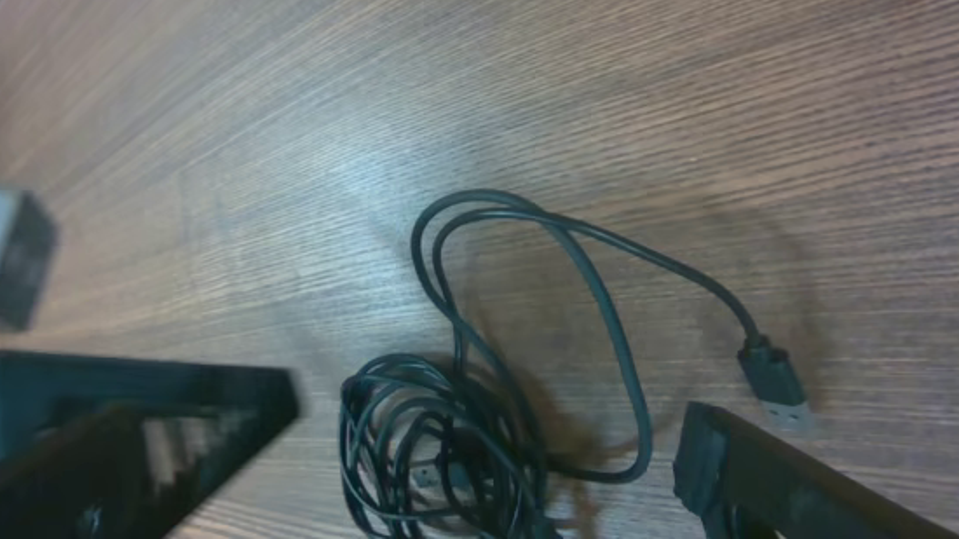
How wide does the hand have to open to take the plug at (762, 358)?
It's about 1.3cm across.
